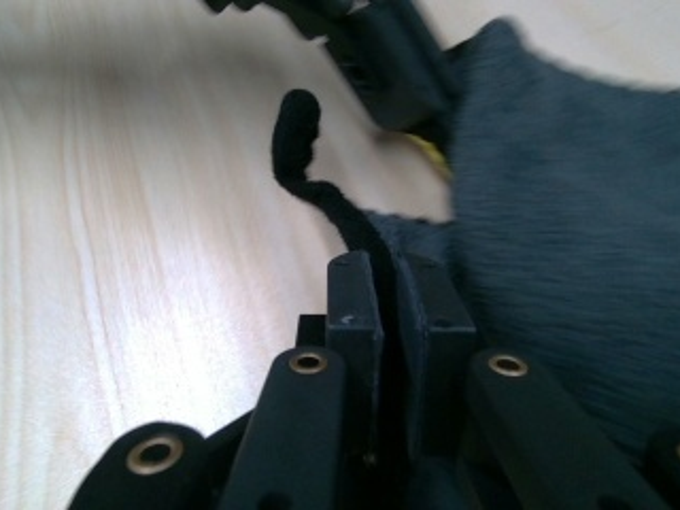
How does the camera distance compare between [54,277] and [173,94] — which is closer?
[54,277]

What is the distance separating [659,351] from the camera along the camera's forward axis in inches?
3.54

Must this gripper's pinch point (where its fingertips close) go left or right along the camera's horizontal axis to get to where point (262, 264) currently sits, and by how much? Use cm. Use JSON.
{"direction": "left", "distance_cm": 3.4}

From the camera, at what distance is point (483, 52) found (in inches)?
6.58

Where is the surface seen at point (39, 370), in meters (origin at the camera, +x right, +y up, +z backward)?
(-0.091, -0.035, -0.138)

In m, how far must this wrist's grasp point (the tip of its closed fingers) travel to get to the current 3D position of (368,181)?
0.070

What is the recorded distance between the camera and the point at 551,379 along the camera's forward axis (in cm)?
6.4

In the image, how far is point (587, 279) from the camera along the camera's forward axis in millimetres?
102

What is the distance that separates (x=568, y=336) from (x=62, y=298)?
0.149m

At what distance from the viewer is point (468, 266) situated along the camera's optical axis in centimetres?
11.4

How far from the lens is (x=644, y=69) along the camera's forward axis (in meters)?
0.203

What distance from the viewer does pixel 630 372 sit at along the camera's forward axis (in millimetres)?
89

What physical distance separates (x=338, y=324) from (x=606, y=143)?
0.138 metres

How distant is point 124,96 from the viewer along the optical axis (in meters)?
0.204

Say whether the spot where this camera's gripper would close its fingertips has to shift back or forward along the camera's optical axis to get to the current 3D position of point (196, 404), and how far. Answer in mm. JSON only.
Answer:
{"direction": "forward", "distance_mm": 20}

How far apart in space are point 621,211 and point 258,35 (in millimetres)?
180

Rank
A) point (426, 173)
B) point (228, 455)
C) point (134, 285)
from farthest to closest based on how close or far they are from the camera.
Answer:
point (426, 173), point (134, 285), point (228, 455)

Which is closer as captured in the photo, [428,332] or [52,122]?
[428,332]

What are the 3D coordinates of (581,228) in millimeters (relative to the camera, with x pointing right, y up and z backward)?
(62, 7, -120)

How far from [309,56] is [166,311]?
13.6cm

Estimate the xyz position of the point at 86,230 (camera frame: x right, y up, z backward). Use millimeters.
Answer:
(-92, 9, -165)

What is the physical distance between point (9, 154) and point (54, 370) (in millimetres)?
103

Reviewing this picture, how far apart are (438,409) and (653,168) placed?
12.7cm

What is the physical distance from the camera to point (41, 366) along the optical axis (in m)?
0.139

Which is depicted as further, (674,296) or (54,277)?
(54,277)

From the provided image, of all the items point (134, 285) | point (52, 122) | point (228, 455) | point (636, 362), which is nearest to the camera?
point (228, 455)

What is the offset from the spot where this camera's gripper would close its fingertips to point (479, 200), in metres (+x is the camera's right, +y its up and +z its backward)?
(0.032, 0.022, -0.021)
